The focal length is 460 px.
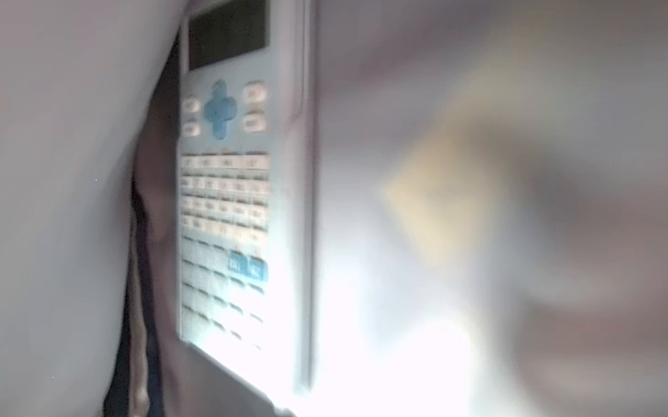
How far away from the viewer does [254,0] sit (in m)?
0.157

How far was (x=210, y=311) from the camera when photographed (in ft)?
0.595

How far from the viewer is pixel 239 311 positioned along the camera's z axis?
170mm

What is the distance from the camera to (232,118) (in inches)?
6.53

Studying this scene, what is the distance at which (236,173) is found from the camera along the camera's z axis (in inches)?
6.52

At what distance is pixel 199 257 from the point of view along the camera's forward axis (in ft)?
0.601

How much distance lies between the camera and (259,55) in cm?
15.6

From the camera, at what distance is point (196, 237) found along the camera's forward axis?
183mm
